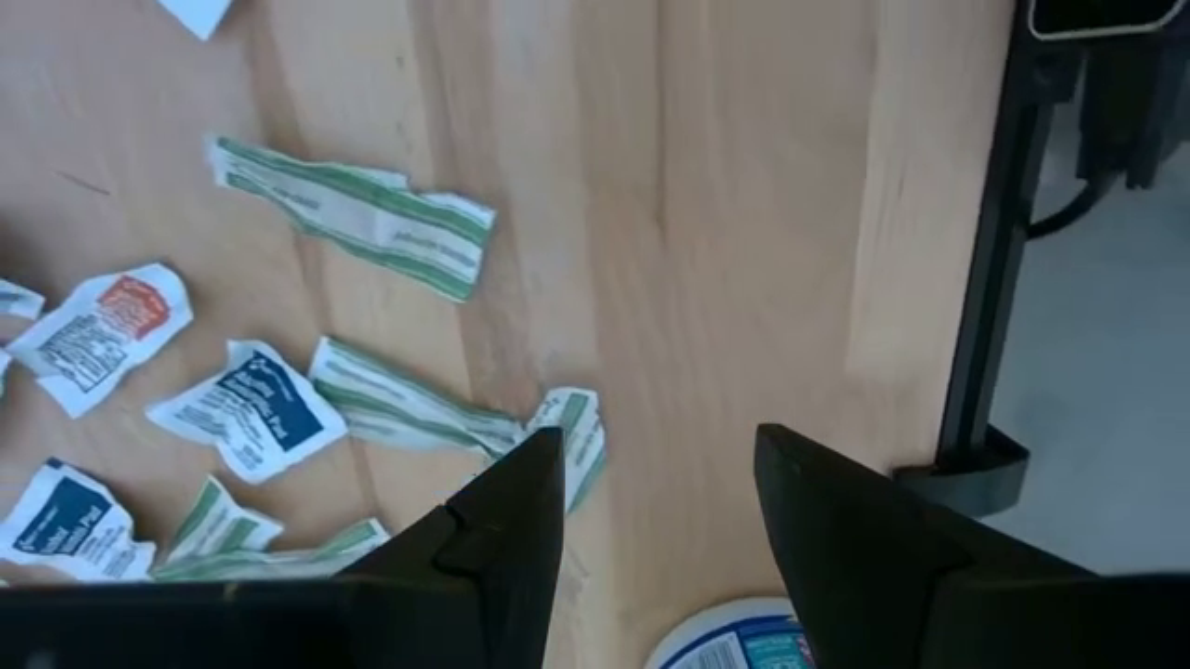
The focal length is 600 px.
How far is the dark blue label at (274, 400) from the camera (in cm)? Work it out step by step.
Real size ≈ 3.3 cm
Edges: (240, 367), (311, 435)
Size in pixels = √((311 − 240)² + (435 − 367)²) = 98 px
Distance = focal length × real size ÷ size in pixels = 600 × 3.3 ÷ 98 = 20.2 cm
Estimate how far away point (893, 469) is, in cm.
24.7
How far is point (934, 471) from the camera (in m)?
0.246
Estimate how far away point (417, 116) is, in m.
0.177
